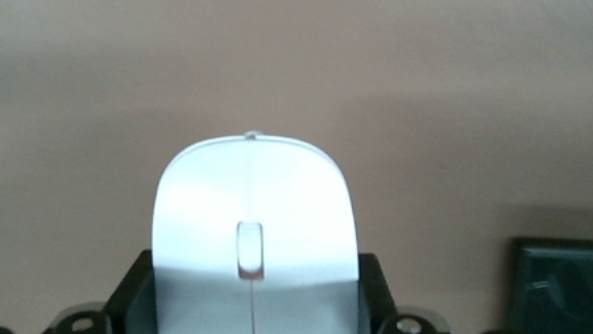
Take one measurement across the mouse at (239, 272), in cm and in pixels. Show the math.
True span ~ 5.5 cm
Edges: (155, 273), (358, 271)
Apparent span = sqrt((358 - 155)**2 + (273 - 271)**2) = 203 px
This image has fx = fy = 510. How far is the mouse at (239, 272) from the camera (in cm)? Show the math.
Distance = focal length * true span / apparent span = 510 * 5.5 / 203 = 13.8 cm
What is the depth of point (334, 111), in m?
0.277
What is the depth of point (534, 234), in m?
0.286
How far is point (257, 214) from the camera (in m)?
0.135
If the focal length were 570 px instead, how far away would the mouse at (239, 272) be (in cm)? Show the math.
Distance = focal length * true span / apparent span = 570 * 5.5 / 203 = 15.4 cm
